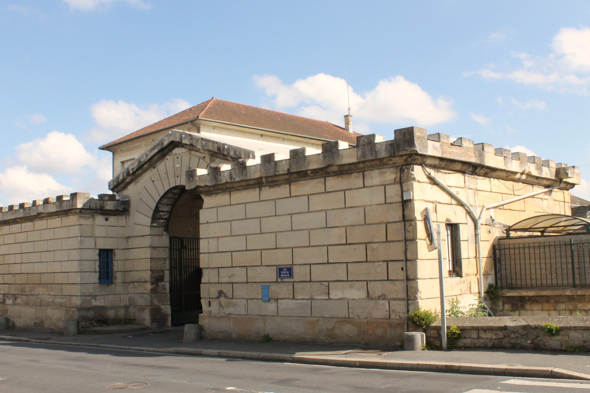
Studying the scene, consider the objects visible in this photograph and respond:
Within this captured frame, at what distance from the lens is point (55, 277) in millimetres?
18560

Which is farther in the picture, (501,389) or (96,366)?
(96,366)

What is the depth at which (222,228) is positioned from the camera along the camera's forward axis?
47.1 feet

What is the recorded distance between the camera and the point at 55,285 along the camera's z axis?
60.9ft

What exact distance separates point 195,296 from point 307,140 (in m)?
18.8

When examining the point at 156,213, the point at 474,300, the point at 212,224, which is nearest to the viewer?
the point at 474,300

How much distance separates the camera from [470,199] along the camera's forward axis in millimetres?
12439

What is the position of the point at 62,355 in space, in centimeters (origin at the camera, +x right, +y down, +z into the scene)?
(-546, 373, 1318)

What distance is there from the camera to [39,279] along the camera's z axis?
19327 millimetres

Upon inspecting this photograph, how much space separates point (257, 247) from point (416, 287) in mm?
4279

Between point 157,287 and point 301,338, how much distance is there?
23.7 feet

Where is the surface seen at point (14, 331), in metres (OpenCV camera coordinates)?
(-9.71, 4.69, 19.42)

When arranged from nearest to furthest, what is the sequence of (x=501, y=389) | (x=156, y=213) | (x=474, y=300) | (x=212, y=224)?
(x=501, y=389), (x=474, y=300), (x=212, y=224), (x=156, y=213)

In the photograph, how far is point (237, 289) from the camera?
13900 millimetres

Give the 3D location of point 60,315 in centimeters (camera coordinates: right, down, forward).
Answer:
(-752, 382, 1804)

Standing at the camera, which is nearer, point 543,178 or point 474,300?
point 474,300

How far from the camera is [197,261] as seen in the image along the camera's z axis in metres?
19.7

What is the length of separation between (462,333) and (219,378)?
448cm

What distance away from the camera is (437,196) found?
11.5 m

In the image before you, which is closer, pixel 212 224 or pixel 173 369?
pixel 173 369

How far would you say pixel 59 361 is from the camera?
12097mm

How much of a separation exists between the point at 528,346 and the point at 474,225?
3.23 metres

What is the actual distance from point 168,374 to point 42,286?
11.5 meters
